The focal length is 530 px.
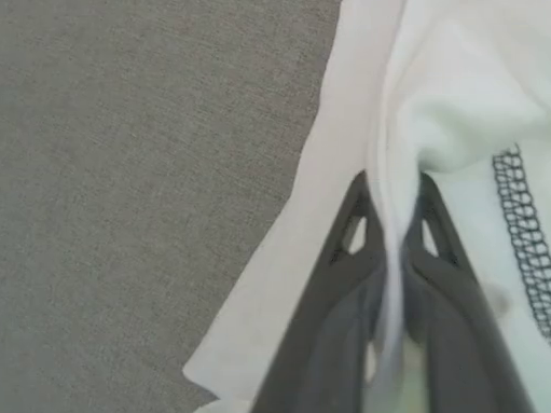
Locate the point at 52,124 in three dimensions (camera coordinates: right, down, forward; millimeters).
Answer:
(-107, -41, 274)

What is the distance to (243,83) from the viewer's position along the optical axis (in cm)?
22.2

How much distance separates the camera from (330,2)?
0.210 meters

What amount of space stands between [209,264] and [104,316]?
0.169 ft

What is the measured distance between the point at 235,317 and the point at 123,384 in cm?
5.7

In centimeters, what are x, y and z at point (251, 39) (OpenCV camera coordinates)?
(-1.1, -7.2, 22.5)

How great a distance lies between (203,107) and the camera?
22.9cm

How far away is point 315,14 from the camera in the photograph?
21.2 cm

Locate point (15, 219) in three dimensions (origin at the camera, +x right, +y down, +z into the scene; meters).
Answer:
(-0.119, 0.005, 0.271)

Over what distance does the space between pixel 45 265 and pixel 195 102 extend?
0.318 feet

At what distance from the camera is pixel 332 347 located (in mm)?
70

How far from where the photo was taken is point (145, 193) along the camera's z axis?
234 millimetres

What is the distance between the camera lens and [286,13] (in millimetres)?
220

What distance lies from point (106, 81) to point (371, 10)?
0.454ft

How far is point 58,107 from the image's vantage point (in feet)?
0.899

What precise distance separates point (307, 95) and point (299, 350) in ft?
0.490

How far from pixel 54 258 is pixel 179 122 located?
3.18 inches

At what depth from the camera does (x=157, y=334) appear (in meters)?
0.217
